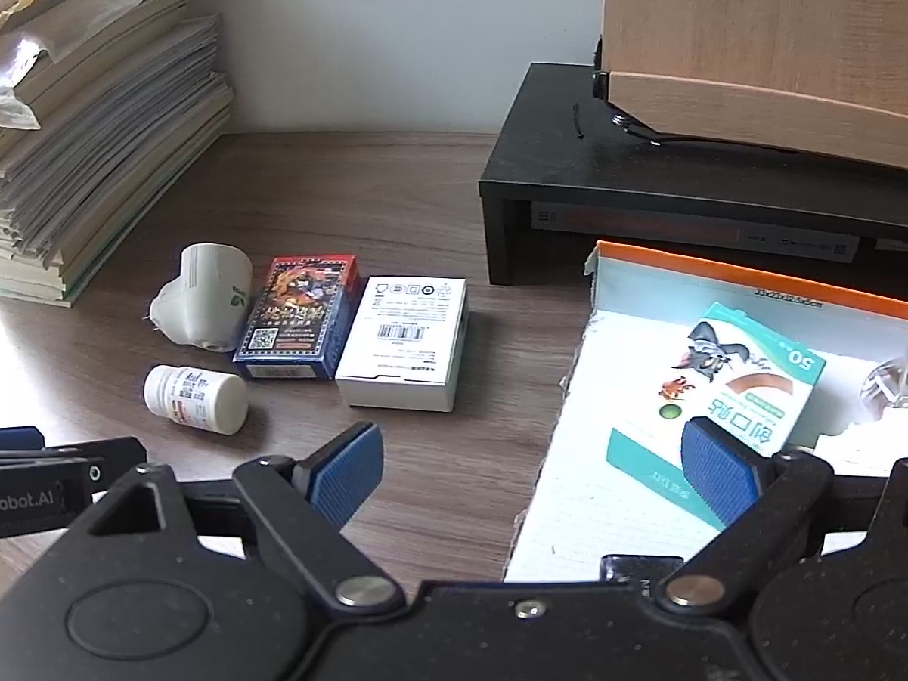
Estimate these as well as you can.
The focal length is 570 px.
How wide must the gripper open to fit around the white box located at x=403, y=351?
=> 6.2 cm
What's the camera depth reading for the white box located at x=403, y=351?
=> 28.0 cm
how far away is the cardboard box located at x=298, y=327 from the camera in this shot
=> 30.2 cm
